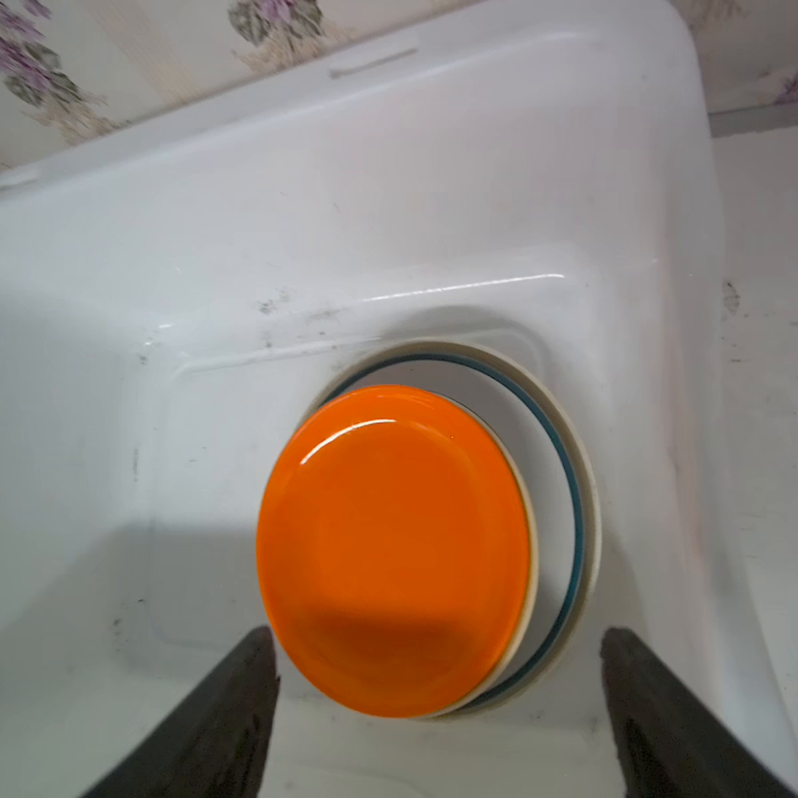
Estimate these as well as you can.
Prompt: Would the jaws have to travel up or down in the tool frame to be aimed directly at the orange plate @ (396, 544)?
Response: down

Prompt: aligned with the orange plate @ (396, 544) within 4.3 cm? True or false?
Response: false

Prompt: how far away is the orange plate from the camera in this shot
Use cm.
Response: 23.6 cm

